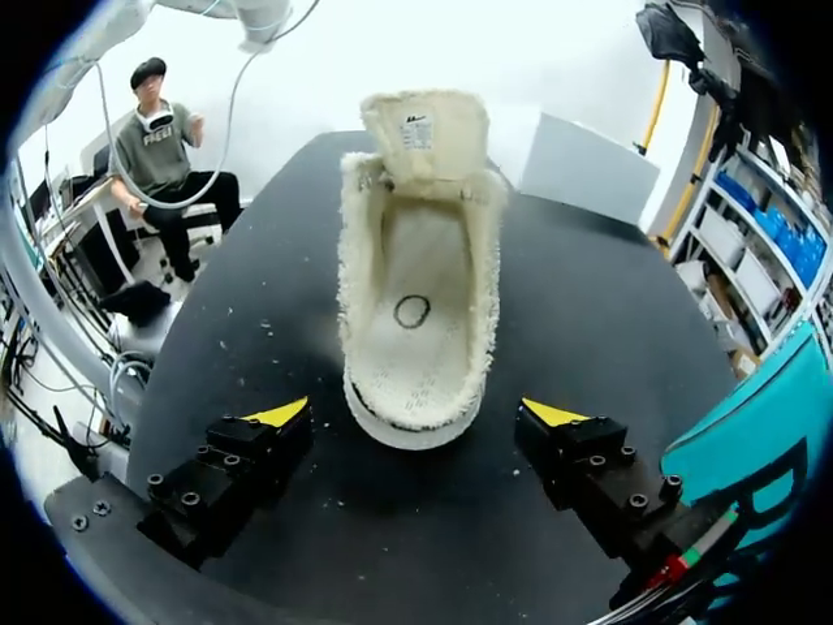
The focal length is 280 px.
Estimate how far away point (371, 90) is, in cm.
112.5
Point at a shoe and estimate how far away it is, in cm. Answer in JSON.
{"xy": [426, 371], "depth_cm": 15.2}
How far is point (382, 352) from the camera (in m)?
0.158
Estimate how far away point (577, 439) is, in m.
0.064
